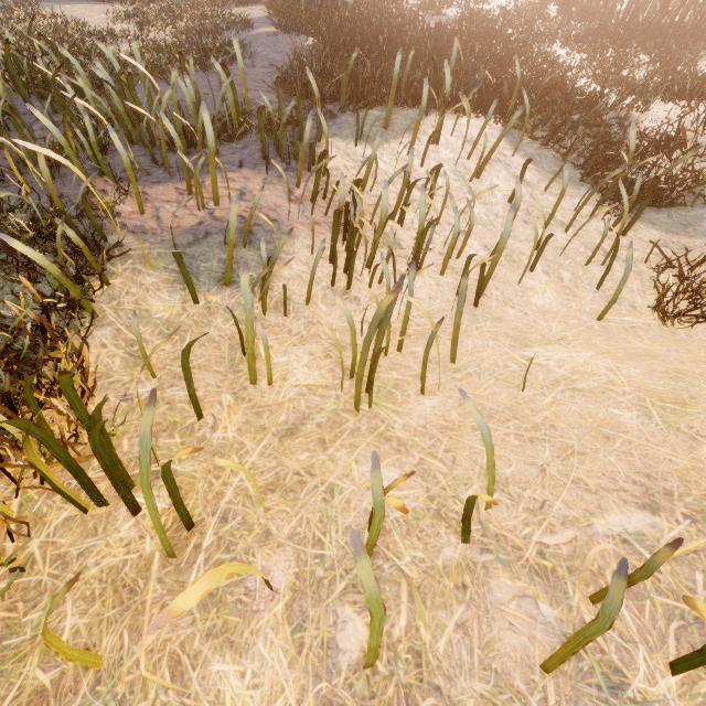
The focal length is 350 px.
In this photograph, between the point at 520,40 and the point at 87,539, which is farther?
the point at 520,40

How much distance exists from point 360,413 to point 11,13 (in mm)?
17911

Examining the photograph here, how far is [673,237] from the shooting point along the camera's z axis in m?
5.31

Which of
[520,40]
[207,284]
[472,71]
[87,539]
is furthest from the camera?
[520,40]

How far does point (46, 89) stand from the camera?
150 inches

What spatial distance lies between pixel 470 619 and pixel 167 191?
5.23m

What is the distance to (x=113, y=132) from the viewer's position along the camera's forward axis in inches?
144

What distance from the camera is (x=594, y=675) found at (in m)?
1.49

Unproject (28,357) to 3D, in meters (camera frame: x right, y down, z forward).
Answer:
(-2.79, 0.04, 3.04)

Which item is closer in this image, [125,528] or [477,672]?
[477,672]

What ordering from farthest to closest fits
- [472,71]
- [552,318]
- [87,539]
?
[472,71], [552,318], [87,539]

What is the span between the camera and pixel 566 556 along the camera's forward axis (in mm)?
1830

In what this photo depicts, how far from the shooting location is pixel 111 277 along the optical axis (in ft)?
12.1

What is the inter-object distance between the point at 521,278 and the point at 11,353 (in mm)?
5390

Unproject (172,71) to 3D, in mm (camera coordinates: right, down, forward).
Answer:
(-2343, -3662, 4586)

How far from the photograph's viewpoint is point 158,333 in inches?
134

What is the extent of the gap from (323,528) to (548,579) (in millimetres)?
1177

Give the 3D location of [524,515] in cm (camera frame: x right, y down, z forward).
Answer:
(98, 93, 202)

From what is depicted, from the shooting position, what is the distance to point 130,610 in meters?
1.68

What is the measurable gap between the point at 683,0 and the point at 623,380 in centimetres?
1504

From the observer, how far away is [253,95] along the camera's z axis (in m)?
6.93

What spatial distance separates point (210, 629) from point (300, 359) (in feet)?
7.07

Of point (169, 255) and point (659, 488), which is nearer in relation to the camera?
point (659, 488)
